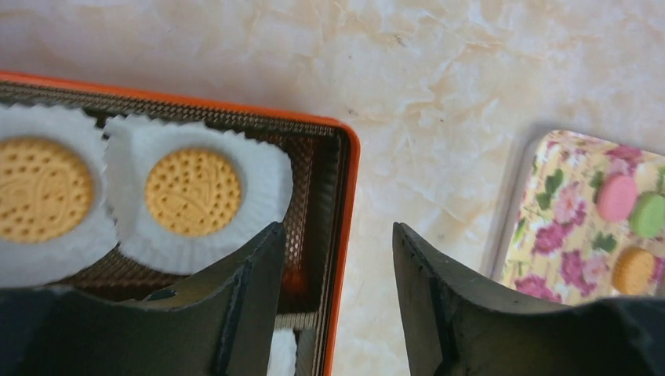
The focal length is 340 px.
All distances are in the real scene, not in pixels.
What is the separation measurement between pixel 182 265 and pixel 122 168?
63mm

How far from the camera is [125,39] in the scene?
0.168 meters

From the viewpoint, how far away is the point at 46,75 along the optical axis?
0.528ft

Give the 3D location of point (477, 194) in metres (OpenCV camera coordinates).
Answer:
(0.109, 0.005, 0.263)

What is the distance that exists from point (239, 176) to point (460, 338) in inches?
6.27

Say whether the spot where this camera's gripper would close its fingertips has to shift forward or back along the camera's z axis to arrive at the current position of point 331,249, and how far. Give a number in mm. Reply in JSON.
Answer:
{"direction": "forward", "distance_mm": 34}

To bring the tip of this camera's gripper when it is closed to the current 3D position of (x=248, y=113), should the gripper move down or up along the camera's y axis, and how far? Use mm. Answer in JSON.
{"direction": "up", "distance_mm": 52}

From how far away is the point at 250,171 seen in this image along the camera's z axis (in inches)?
7.95

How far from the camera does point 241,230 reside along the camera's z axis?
206 mm

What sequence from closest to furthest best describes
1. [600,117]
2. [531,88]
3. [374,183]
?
[374,183] < [531,88] < [600,117]

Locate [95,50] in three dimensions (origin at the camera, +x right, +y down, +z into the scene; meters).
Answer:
(-0.120, -0.068, 0.165)

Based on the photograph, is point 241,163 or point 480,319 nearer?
point 480,319

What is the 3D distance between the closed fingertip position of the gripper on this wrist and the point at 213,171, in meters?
0.080

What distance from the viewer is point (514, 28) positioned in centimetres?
24.6

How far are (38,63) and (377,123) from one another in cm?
18.1

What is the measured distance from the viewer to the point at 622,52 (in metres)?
0.287

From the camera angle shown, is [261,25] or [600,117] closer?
[261,25]

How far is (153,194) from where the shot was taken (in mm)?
176

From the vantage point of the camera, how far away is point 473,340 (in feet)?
0.199

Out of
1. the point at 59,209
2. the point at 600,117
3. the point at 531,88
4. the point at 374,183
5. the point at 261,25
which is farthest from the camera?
the point at 600,117

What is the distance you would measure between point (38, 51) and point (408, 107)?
20.2 centimetres

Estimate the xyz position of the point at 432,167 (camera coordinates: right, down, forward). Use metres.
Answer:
(0.068, -0.015, 0.244)

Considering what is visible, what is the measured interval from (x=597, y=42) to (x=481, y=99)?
0.125 metres

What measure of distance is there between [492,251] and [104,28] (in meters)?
0.300

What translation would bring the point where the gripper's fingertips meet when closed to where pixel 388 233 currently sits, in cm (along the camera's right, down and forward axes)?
(3.6, 1.3, 9.3)

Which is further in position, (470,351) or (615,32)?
(615,32)

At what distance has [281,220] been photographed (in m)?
0.213
